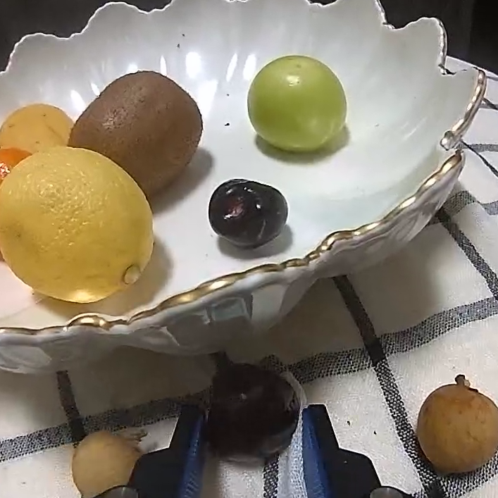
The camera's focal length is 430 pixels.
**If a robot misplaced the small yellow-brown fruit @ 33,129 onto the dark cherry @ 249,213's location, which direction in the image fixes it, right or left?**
Left

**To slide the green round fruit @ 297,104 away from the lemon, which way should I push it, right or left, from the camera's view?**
Right

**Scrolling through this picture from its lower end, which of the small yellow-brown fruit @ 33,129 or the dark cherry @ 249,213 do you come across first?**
The dark cherry

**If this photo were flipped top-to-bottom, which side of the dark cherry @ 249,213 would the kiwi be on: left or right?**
Left

